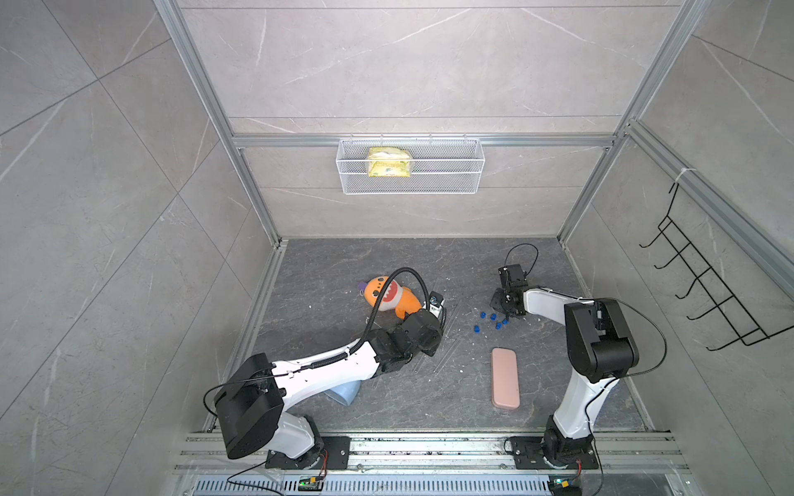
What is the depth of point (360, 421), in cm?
80.6
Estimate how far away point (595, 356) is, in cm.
51.1
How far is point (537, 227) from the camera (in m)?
1.24
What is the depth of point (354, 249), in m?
1.20
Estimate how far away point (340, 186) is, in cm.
94.2
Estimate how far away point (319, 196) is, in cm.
111.3
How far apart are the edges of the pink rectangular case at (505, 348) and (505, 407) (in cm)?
16.5
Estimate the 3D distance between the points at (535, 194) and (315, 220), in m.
0.85
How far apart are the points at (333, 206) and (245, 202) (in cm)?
30.4
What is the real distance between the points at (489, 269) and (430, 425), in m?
0.58
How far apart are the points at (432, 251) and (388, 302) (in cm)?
32.9
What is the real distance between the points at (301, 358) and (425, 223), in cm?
83.2
